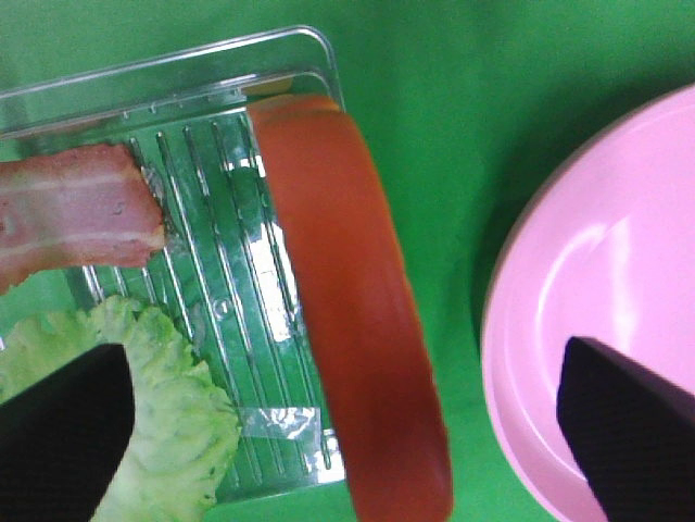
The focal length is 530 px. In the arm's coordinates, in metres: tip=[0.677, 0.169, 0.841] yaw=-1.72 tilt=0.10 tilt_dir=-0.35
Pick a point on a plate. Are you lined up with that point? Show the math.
Plate: at (597, 261)
Going straight down, the gripper lands at: (344, 378)
Offset right in the picture ≈ 0.109 m
Offset up in the picture ≈ -0.005 m (as if seen from straight overhead; perspective puts the point's pixel above the landing spot)
Picture right, in the arm's axes = (cos(yaw), sin(yaw)) = (cos(-1.72), sin(-1.72)) = (-0.149, -0.989)
Picture up, in the arm's axes = (-sin(yaw), cos(yaw)) = (0.989, -0.149)
Move = offset right · picture right + offset up · picture up = 0.109 · (-0.149, -0.989) + (-0.005) · (0.989, -0.149) = (-0.021, -0.107) m
Target = tip + move = (0.677, 0.169) + (-0.021, -0.107) = (0.656, 0.062) m
Distance to move = √((-0.021)² + (-0.107)²) = 0.109 m
Lined up (within 0.02 m)? 0.109 ≥ 0.02, so no
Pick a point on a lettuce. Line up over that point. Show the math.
Lettuce: at (181, 445)
Going straight down, the gripper lands at: (344, 378)
Offset right in the picture ≈ -0.065 m
Offset up in the picture ≈ -0.088 m
Picture right, in the arm's axes = (cos(yaw), sin(yaw)) = (cos(-1.72), sin(-1.72)) = (-0.149, -0.989)
Picture up, in the arm's axes = (-sin(yaw), cos(yaw)) = (0.989, -0.149)
Move = offset right · picture right + offset up · picture up = -0.065 · (-0.149, -0.989) + (-0.088) · (0.989, -0.149) = (-0.077, 0.077) m
Target = tip + move = (0.677, 0.169) + (-0.077, 0.077) = (0.600, 0.246) m
Distance to move = √((-0.077)² + 0.077²) = 0.109 m
Lined up to begin with (within 0.02 m)? 0.109 ≥ 0.02, so no
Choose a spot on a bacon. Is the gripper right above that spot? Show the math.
Bacon: at (78, 206)
Going straight down, the gripper lands at: (344, 378)
Offset right in the picture ≈ -0.104 m
Offset up in the picture ≈ 0.015 m
Picture right, in the arm's axes = (cos(yaw), sin(yaw)) = (cos(-1.72), sin(-1.72)) = (-0.149, -0.989)
Picture up, in the arm's axes = (-sin(yaw), cos(yaw)) = (0.989, -0.149)
Move = offset right · picture right + offset up · picture up = -0.104 · (-0.149, -0.989) + 0.015 · (0.989, -0.149) = (0.030, 0.101) m
Target = tip + move = (0.677, 0.169) + (0.030, 0.101) = (0.707, 0.270) m
Distance to move = √(0.030² + 0.101²) = 0.105 m
Lined up (within 0.02 m)? 0.105 ≥ 0.02, so no
